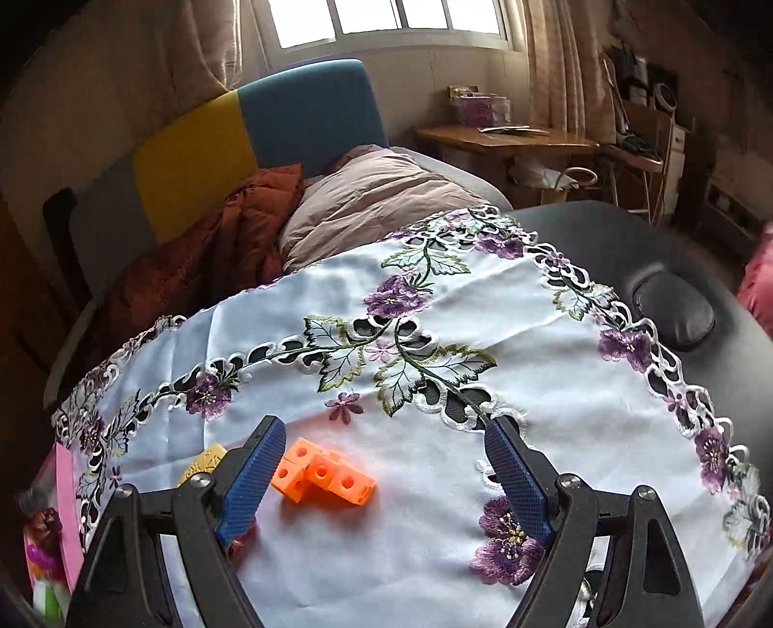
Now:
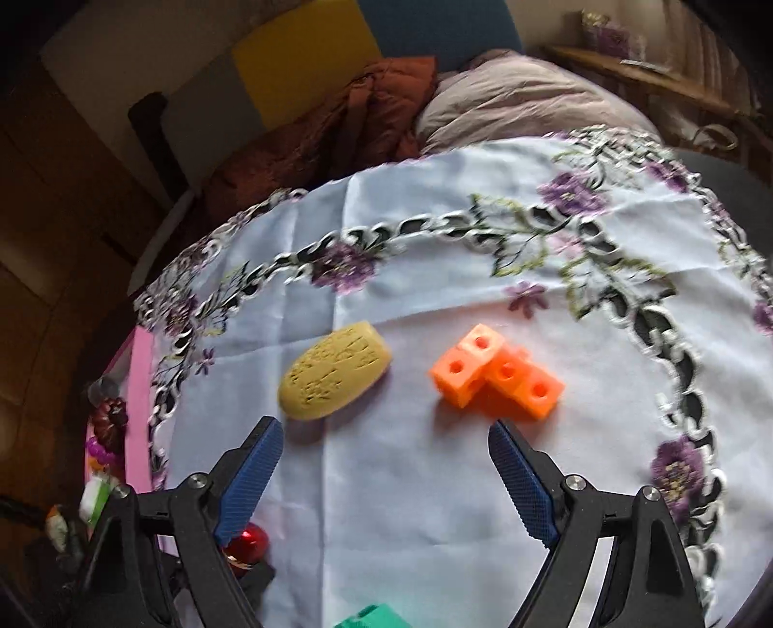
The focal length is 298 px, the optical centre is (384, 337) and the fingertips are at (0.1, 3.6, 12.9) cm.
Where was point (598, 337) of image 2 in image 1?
[410, 426]
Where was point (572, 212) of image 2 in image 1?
[393, 315]
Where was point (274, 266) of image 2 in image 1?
[159, 394]
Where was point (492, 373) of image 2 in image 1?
[311, 474]
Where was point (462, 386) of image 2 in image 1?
[287, 488]
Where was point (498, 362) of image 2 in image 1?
[314, 465]
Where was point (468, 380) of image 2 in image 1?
[292, 482]
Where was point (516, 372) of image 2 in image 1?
[328, 471]
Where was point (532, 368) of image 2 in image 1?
[341, 466]
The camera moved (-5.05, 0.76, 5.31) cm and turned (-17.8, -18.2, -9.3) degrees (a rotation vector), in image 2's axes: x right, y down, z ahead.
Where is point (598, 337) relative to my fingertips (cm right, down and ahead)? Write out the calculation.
In image 1: (410, 426)
Lens distortion: too large to triangulate
Estimated depth ≈ 14.4 cm
Right of the camera ≈ 12.7 cm
Down from the camera ≈ 0.0 cm
Offset = (right, down, depth) − fingertips = (12.7, 0.0, 14.4) − (0.1, 3.6, 12.9) = (12.6, -3.6, 1.5) cm
Would closing now pinch that exact spot? no
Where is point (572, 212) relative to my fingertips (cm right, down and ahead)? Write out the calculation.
In image 1: (393, 315)
Lens distortion: too large to triangulate
Estimated depth ≈ 18.7 cm
Right of the camera ≈ 15.0 cm
Down from the camera ≈ -10.0 cm
Offset = (right, down, depth) − fingertips = (15.0, -10.0, 18.7) − (0.1, 3.6, 12.9) = (14.9, -13.6, 5.8) cm
Would closing now pinch that exact spot? no
